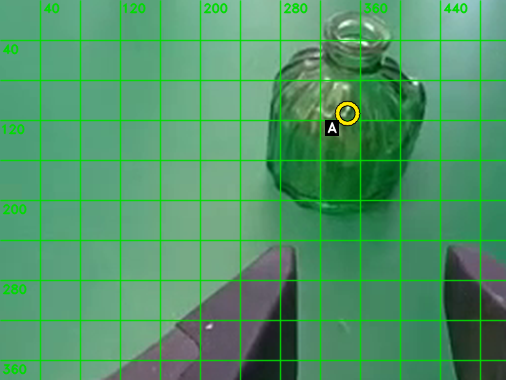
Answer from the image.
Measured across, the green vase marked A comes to 7 cm.
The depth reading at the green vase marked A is 26 cm.
